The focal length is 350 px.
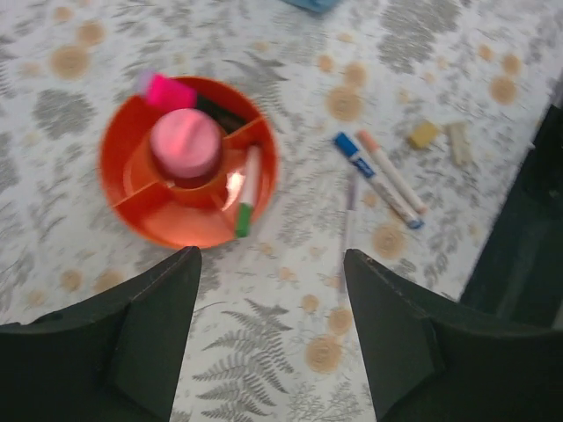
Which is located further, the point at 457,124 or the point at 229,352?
the point at 457,124

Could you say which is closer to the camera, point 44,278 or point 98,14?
point 44,278

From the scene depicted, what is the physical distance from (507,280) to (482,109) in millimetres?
217

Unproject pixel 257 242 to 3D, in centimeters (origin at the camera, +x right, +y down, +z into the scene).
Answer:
(-1.9, 3.1, 38.2)

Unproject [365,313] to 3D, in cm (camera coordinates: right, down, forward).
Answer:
(3.0, 3.3, 11.5)

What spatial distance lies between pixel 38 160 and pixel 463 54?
52.7 centimetres

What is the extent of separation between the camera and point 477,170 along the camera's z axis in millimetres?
429

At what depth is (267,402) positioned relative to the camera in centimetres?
36.3

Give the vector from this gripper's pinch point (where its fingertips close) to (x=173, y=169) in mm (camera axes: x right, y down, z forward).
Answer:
(-67, -48, 83)

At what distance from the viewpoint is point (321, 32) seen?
0.423 metres

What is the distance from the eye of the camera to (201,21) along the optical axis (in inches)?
15.87

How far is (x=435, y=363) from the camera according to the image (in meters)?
0.065

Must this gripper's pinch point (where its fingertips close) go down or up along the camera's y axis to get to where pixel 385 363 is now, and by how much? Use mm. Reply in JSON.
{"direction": "down", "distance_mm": 23}

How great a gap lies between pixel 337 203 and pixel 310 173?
0.047m

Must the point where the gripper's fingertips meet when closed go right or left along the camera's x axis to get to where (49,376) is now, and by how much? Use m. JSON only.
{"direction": "left", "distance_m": 0.035}

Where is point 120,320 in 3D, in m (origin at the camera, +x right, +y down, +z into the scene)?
(-0.034, 0.023, 0.075)

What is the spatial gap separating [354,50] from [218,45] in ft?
0.549

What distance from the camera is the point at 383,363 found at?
0.097m

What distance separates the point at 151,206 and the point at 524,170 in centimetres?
45.4

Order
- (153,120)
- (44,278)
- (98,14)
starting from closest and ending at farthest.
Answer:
(153,120), (44,278), (98,14)

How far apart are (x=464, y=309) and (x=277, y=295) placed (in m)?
0.304

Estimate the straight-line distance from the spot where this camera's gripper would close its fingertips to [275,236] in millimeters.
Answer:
236

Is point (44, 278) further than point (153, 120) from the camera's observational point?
Yes

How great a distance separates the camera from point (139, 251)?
1.194ft

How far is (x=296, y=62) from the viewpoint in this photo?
41.3 cm

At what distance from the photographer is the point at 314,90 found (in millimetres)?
412

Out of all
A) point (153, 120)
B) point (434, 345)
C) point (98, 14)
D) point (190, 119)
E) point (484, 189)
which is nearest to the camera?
point (434, 345)
